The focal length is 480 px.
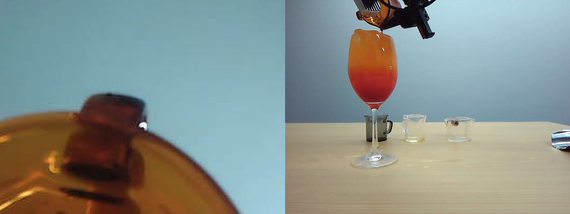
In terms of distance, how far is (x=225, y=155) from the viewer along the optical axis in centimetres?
173.2

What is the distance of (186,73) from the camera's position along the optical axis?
1.818 meters

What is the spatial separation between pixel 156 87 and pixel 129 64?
0.137 metres

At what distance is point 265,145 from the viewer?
69.41 inches

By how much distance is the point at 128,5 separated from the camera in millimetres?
1909

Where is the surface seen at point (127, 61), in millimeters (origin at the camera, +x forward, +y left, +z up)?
(1810, 58, 173)

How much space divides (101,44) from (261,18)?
680 millimetres

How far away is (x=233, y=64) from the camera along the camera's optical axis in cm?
185.9

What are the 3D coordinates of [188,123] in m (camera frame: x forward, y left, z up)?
(1.752, -0.168, -0.057)

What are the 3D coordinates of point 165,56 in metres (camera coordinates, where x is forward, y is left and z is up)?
(1.835, -0.088, 0.196)

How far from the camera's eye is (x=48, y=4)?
1.859 m

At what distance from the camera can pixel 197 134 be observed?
174.2cm

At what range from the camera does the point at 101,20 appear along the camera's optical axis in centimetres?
186.5

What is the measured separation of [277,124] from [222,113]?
204 mm

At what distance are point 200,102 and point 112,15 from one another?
0.492 m

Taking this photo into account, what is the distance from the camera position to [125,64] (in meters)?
1.803
